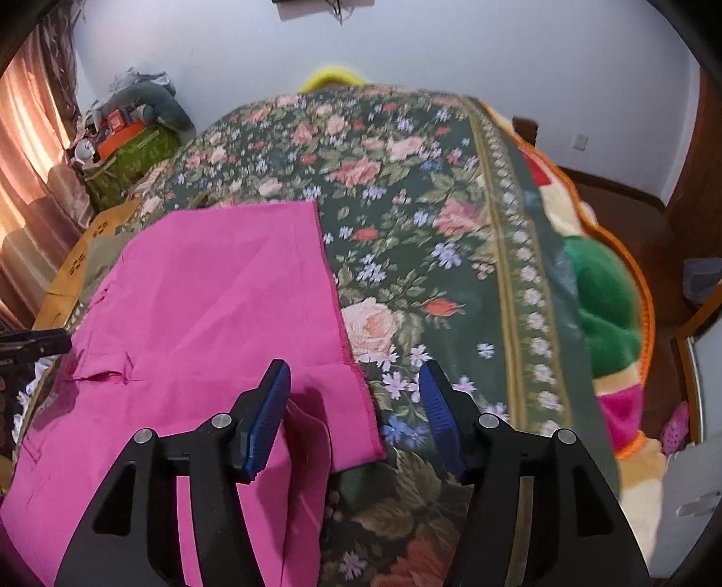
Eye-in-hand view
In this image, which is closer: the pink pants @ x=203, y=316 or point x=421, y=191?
the pink pants @ x=203, y=316
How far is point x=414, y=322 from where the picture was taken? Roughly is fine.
17 cm
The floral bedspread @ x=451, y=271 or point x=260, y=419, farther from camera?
the floral bedspread @ x=451, y=271
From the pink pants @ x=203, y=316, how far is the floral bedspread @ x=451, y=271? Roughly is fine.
19 cm
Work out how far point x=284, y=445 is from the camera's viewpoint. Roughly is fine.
12 cm
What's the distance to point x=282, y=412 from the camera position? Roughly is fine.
10 cm
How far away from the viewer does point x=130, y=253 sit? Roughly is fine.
24 cm
